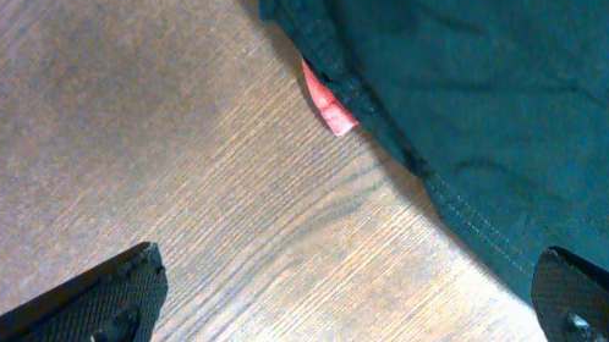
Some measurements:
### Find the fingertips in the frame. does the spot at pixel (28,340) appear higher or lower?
lower

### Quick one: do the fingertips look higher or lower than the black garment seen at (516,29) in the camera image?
lower

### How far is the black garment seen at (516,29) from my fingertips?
about 160 mm

